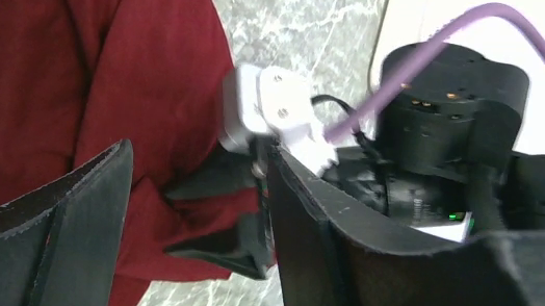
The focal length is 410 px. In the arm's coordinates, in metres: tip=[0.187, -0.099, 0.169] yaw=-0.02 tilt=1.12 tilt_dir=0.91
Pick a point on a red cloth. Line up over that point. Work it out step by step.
Red cloth: pixel (53, 33)
Spot straight below the gripper: (12, 119)
Error right in the picture ≈ 0.026 m
Error up in the picture ≈ 0.054 m
Picture right, in the arm's axes = (cos(yaw), sin(yaw)) = (cos(-0.02), sin(-0.02)) = (1.000, -0.020)
Picture up, in the arm's axes = (-sin(yaw), cos(yaw)) = (0.020, 1.000)
Move = error right × picture right + error up × picture up = 0.026 × (1.000, -0.020) + 0.054 × (0.020, 1.000) = (0.027, 0.053) m
Target = tip + move = (0.187, -0.099) + (0.027, 0.053) = (0.214, -0.046) m
Length of the move = √(0.027² + 0.053²) = 0.059 m
Lined up before the move (within 0.02 m)? 0.059 ≥ 0.02, so no
